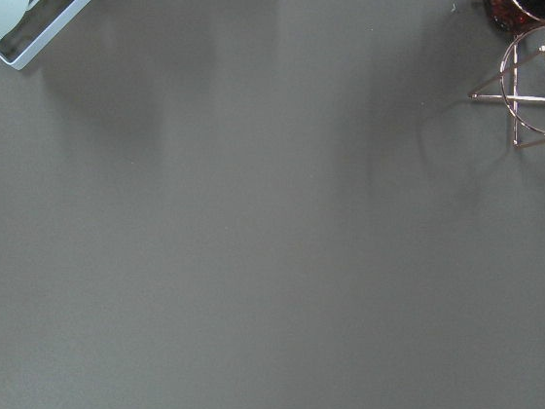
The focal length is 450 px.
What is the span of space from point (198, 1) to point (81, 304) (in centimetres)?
28.6

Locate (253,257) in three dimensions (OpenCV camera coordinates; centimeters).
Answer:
(-1.7, 4.7, 39.8)

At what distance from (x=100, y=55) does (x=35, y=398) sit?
1.004 ft

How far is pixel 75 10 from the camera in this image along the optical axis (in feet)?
1.293

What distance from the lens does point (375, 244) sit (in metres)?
0.400

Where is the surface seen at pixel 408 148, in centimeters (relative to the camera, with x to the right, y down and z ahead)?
(12.0, -5.0, 40.2)

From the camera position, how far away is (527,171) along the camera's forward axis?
403 mm

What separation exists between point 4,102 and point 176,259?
0.205m

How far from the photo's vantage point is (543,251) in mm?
402

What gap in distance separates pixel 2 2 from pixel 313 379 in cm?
37.3

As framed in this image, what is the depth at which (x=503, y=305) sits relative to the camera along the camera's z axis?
0.400 meters

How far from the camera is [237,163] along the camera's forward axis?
40.0cm

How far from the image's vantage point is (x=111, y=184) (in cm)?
39.8

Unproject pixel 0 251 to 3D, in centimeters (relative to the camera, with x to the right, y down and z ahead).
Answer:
(-23.8, 4.1, 39.5)

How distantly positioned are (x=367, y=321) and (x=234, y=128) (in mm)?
207

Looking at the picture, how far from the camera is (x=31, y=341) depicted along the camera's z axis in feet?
1.294

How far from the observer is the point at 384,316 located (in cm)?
39.9

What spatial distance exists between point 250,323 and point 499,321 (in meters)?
0.220
